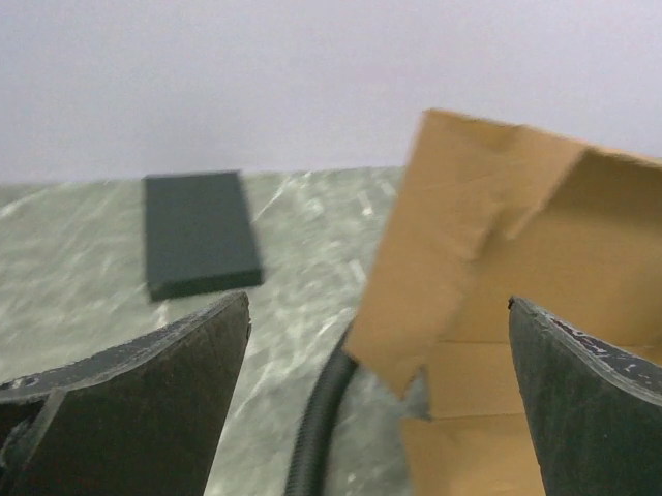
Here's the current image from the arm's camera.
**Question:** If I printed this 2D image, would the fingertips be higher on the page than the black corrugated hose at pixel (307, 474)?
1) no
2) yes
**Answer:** 2)

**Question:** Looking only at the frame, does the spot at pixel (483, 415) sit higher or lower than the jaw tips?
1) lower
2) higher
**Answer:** 1)

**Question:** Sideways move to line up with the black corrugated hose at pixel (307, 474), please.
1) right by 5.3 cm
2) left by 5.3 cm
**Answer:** 2)

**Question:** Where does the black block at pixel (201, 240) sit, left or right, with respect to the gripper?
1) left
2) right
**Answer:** 1)

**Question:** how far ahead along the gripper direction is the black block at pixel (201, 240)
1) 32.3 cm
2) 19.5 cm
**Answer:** 2)

